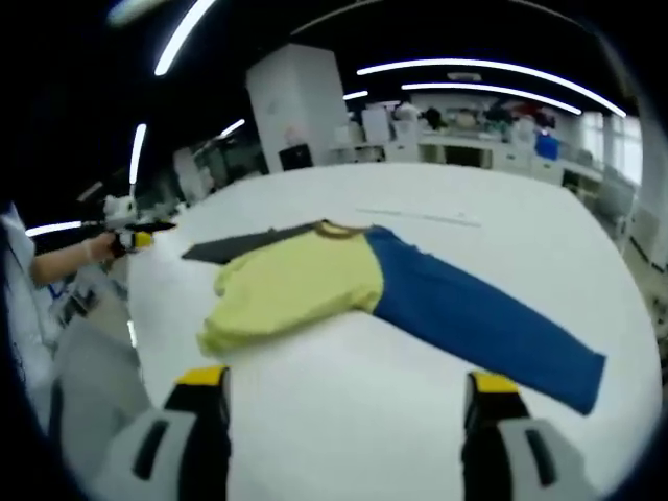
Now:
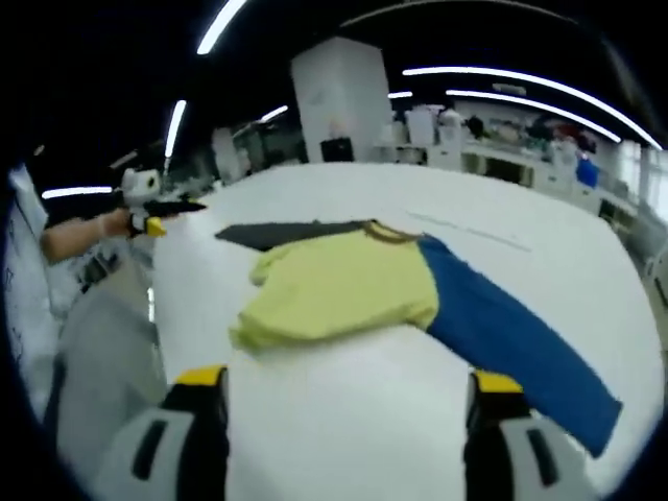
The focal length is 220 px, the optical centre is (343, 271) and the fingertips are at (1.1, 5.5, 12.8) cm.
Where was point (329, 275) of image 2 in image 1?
[282, 276]
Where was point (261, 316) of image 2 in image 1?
[221, 320]
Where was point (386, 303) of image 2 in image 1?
[332, 293]
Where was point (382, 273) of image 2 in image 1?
[330, 268]
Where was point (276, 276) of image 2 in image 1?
[235, 283]
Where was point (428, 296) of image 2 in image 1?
[373, 282]
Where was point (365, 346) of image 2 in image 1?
[317, 336]
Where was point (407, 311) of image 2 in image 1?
[350, 298]
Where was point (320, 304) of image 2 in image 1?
[273, 302]
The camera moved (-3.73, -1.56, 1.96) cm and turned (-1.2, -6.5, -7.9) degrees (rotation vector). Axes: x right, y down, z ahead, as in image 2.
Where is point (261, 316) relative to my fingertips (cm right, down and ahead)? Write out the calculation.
Match in image 1: (221, 320)
Lens distortion: too large to triangulate
Estimated depth ~ 22.9 cm
Right of the camera ~ -9.1 cm
Down from the camera ~ 5.0 cm
From the fingertips = (right, down, depth) - fingertips = (-9.1, 5.0, 22.9) - (1.1, 5.5, 12.8) = (-10.2, -0.5, 10.1) cm
Between the fingers? no
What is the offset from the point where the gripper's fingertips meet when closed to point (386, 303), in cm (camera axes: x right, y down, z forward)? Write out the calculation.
Match in image 1: (332, 293)
Lens distortion: small
Corrected for the turn = (332, 293) rotated by (1.2, 6.5, 7.9) degrees = (354, 288)
Parallax in x = 354 - 386 = -32 px
Pixels from centre = 354 - 343 = 11 px
Depth = (focal length * move right - pixels from centre * move ahead) / parallax = (220 * (-3.73) - 11 * 1.96) / (-32) = (-820.6 - 21.56) / (-32) = -842.16 / (-32) = 26.3 cm
Right of the camera ~ 5.3 cm
Down from the camera ~ 3.9 cm
From the fingertips = (right, down, depth) - fingertips = (5.3, 3.9, 26.3) - (1.1, 5.5, 12.8) = (4.2, -1.6, 13.5) cm
Between the fingers? no
